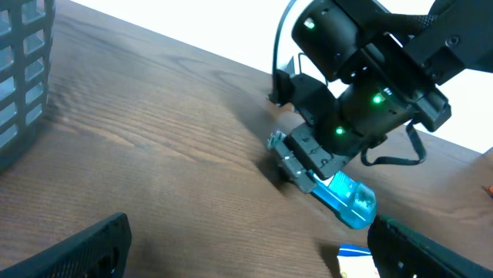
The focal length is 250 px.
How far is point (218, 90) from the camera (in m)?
0.46
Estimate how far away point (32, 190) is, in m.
0.22
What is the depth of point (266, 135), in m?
0.42
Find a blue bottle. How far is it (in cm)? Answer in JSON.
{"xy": [344, 194], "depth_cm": 31.2}
